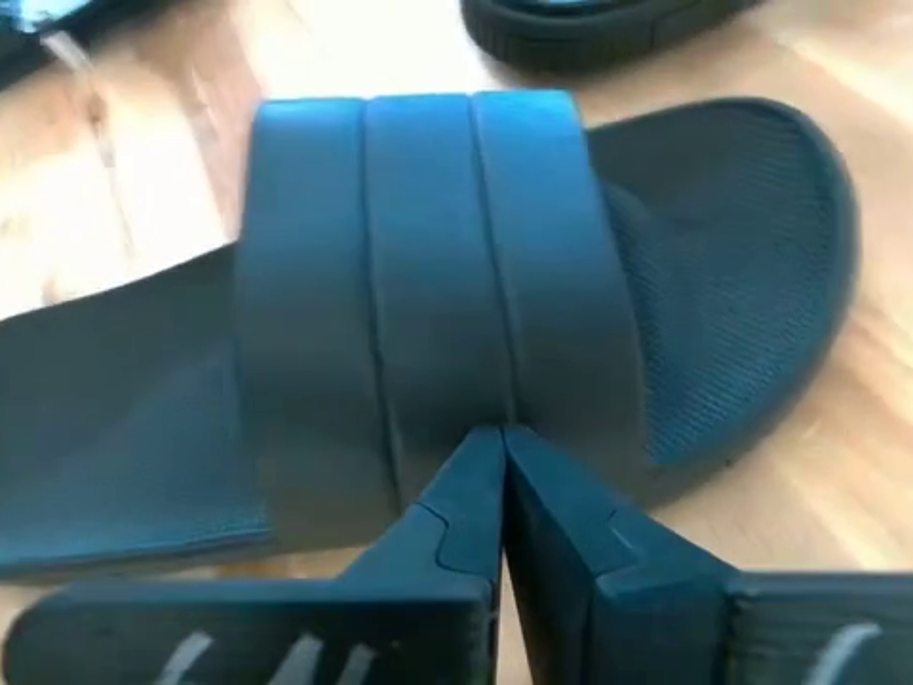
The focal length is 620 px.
<question>Say how far the tool tip is from the black slide @ x=497, y=267.
A. 21 mm B. 35 mm C. 57 mm D. 13 mm</question>
<answer>B</answer>
